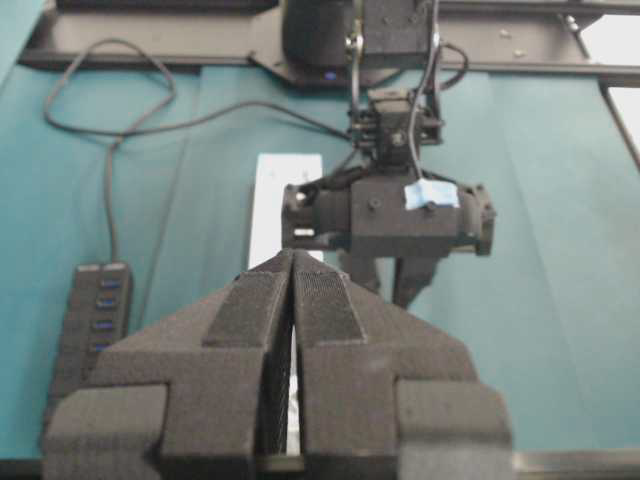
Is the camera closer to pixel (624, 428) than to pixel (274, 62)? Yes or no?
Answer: yes
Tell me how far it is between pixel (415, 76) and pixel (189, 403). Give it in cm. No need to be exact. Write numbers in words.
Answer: seventy-one centimetres
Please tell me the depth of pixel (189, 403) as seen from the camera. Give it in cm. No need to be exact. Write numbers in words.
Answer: eight centimetres
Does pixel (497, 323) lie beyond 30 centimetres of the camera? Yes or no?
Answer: yes
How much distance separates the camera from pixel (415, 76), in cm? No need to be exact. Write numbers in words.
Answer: seventy-five centimetres
